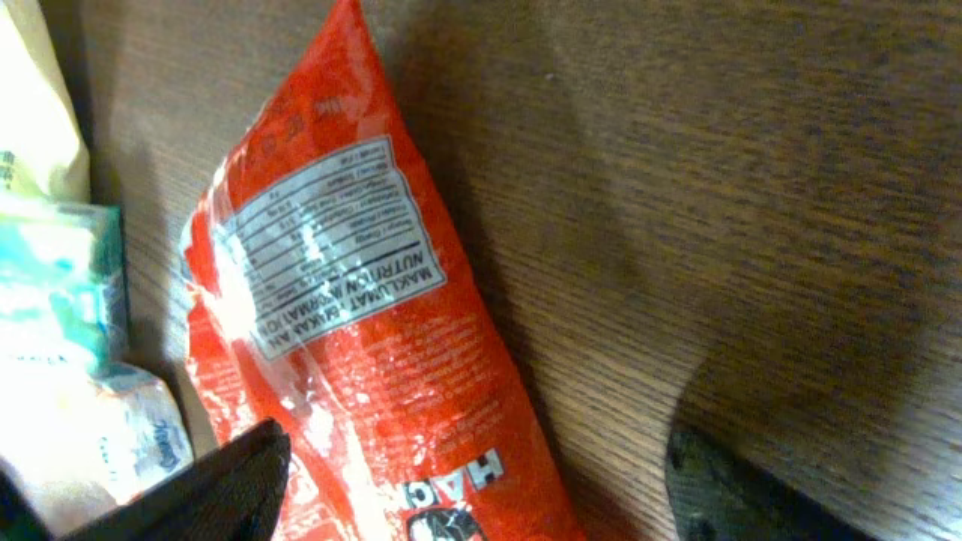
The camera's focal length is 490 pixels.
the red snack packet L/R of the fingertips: left
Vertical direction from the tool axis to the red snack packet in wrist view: up
